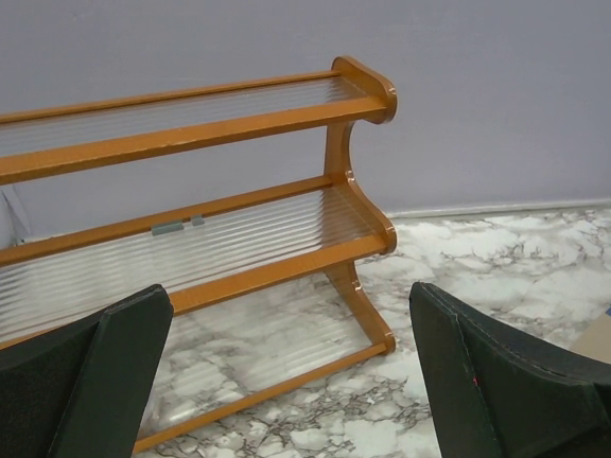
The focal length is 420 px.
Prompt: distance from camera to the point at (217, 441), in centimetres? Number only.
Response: 42.5

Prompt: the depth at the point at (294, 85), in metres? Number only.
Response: 0.408

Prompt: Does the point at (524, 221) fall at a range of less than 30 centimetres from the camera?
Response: No.

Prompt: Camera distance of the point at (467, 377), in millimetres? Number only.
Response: 98

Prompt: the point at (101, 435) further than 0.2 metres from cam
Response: No.

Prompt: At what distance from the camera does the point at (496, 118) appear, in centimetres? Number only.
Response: 65.5

